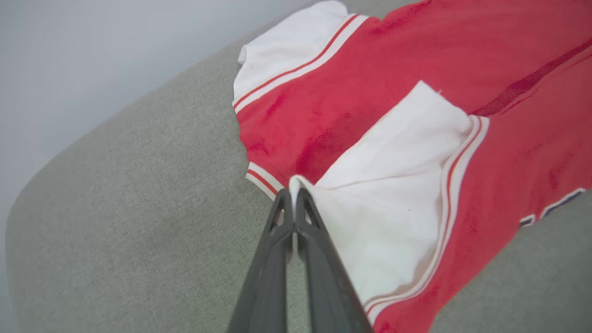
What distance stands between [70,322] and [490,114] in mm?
477

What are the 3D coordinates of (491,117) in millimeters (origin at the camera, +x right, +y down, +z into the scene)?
(187, -40, 207)

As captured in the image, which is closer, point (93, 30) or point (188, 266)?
point (188, 266)

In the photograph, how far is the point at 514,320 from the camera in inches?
6.48

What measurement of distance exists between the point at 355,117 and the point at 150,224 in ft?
0.792

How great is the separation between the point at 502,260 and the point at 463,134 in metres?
0.111

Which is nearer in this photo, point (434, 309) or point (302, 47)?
point (434, 309)

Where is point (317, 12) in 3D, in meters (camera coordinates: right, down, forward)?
(0.031, -0.196, 0.299)

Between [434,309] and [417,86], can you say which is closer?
[434,309]

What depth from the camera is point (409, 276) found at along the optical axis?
0.573 ft

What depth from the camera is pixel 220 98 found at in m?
0.273

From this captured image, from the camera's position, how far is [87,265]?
233mm

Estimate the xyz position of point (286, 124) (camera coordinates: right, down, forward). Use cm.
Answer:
(-0.9, -3.7, 24.4)

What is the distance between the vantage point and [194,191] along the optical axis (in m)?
0.235

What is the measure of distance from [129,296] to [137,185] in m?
0.113

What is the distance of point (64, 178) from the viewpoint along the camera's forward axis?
282 millimetres

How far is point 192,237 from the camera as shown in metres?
0.218

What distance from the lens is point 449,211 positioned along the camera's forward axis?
0.618 feet

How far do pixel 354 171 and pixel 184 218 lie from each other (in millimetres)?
172

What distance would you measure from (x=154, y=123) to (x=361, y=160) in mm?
251

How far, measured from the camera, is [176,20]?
0.341m
